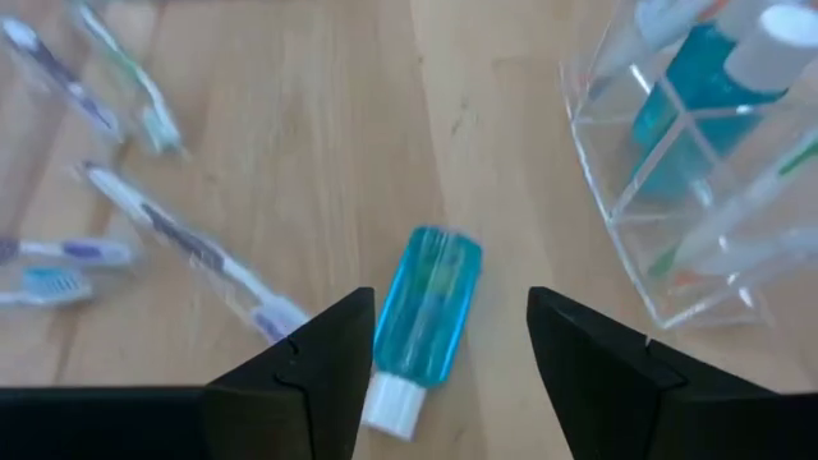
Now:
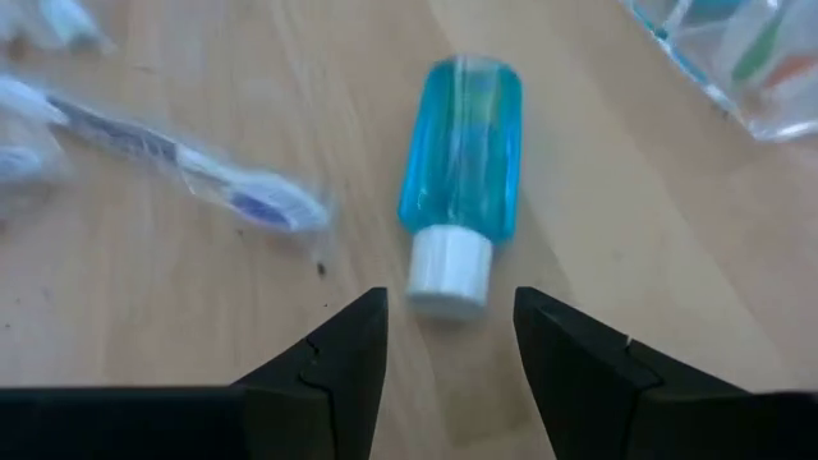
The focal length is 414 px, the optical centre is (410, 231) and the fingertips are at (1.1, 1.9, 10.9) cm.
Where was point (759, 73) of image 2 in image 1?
[664, 277]
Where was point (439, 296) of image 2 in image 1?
[381, 428]
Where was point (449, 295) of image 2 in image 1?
[386, 430]
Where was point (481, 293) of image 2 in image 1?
[408, 432]
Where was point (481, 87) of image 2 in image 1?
[448, 261]
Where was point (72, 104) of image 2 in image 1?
[156, 213]
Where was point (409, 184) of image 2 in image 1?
[382, 321]
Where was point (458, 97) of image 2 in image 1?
[429, 267]
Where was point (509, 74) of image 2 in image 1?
[473, 251]
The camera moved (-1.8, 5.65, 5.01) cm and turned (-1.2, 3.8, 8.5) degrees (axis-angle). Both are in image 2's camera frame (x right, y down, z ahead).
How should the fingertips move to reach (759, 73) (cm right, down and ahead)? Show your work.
Match in image 1: (664, 277)
Lens distortion: small
Without the rotation = (664, 277) rotated by (1.2, -3.8, -8.5) degrees = (631, 232)
Parallax in y = 232 - 73 = 159 px
Pixels from centre = 232 - 231 = 1 px
Depth = (focal length * move down - pixels from centre * move ahead) / parallax = (414 * 5.65 - 1 * 5.01) / 159 = (2339.1 - 5.01) / 159 = 2334.09 / 159 = 14.7 cm
Right of the camera ~ 12.6 cm
Down from the camera ~ -5.7 cm
Offset = (right, down, depth) - fingertips = (12.6, -5.7, 14.7) - (1.1, 1.9, 10.9) = (11.5, -7.6, 3.8) cm
Between the fingers? no
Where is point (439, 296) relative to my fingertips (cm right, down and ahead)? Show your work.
Match in image 1: (381, 428)
Lens distortion: small
Without the rotation = (381, 428) rotated by (1.2, -3.8, -8.5) degrees = (383, 422)
Parallax in y = 422 - 296 = 126 px
Pixels from centre = 422 - 231 = 191 px
Depth = (focal length * move down - pixels from centre * move ahead) / parallax = (414 * 5.65 - 191 * 5.01) / 126 = (2339.1 - 956.91) / 126 = 1382.19 / 126 = 11.0 cm
Right of the camera = (x - centre x) * depth / focal length = (439 - 410) * 11.0 / 414 = 0.8 cm
Down from the camera = (y - centre y) * depth / focal length = (296 - 231) * 11.0 / 414 = 1.7 cm
Offset = (right, down, depth) - fingertips = (0.8, 1.7, 11.0) - (1.1, 1.9, 10.9) = (-0.3, -0.2, 0.1) cm
Between the fingers? yes
